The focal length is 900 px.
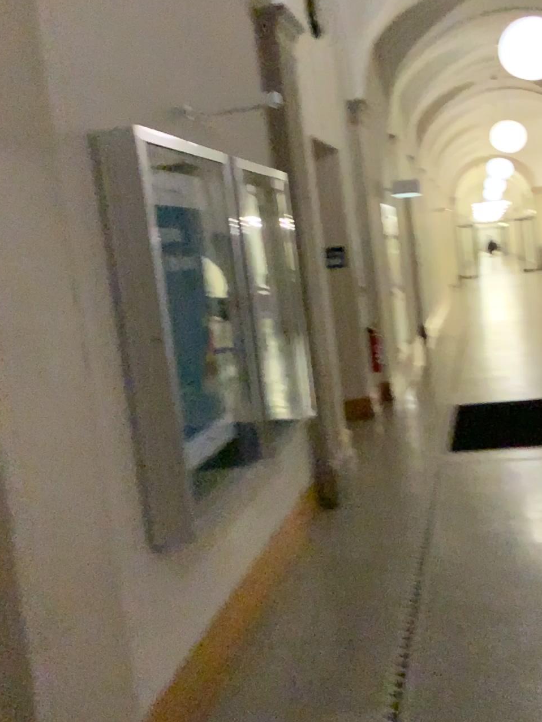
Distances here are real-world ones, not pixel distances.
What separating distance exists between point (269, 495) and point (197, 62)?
2.29 metres

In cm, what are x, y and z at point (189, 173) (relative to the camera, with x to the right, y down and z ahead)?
(-35, -80, 385)

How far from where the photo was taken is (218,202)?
415cm

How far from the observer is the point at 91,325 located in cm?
298

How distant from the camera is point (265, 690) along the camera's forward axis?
3.57m

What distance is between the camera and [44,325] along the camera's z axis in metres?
2.45

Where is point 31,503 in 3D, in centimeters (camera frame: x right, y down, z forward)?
(-60, 36, 230)

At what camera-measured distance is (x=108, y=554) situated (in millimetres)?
2777

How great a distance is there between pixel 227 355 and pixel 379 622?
139 centimetres

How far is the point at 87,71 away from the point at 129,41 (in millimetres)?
520

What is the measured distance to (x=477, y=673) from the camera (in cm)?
345

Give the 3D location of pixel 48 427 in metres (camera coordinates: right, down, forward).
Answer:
(-0.59, 0.17, 2.42)

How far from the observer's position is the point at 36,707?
88.5 inches

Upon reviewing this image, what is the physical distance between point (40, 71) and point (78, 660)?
1.65 metres

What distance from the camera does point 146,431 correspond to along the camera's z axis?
3184 mm

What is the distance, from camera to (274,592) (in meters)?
4.60

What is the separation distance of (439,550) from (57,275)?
300cm
